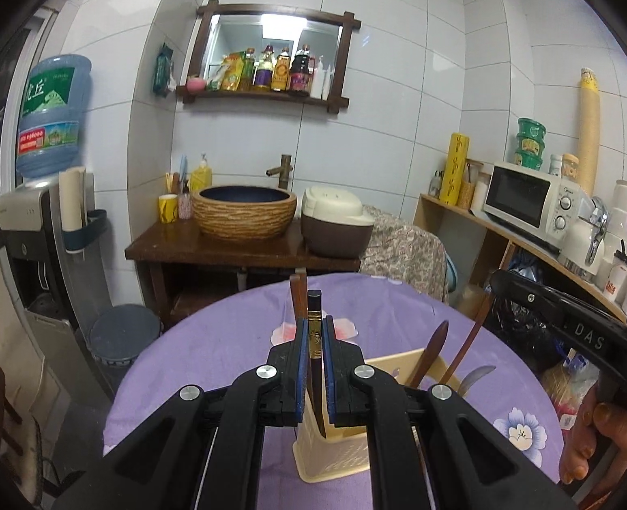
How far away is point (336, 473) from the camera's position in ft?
0.655

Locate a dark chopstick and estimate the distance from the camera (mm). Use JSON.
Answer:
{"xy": [314, 313], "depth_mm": 132}

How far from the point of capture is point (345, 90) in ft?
3.219

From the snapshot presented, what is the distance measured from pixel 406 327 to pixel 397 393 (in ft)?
1.537

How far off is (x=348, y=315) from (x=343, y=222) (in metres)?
0.304

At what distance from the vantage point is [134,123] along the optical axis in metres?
0.569

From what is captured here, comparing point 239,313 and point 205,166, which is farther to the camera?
point 205,166

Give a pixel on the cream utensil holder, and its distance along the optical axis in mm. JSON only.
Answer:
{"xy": [335, 459], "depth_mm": 159}

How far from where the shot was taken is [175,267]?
2.862ft

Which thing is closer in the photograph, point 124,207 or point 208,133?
point 124,207

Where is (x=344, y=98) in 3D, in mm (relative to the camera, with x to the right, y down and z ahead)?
(140, -709, 962)

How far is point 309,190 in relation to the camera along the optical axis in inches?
32.90

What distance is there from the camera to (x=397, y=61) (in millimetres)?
931

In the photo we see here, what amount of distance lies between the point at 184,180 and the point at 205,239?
0.398 metres

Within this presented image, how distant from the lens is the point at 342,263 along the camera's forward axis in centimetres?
79.2

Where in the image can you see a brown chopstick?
[297,301]

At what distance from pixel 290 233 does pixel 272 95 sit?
1.921 feet

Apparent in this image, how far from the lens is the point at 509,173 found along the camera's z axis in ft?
2.466

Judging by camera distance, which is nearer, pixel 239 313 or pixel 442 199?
pixel 239 313

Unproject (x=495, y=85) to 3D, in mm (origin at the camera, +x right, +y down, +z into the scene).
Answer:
(929, -878, 789)

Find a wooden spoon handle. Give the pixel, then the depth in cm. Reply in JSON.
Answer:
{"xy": [430, 353], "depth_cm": 21.3}

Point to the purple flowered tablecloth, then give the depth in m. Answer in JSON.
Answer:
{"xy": [217, 345], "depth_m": 0.378}
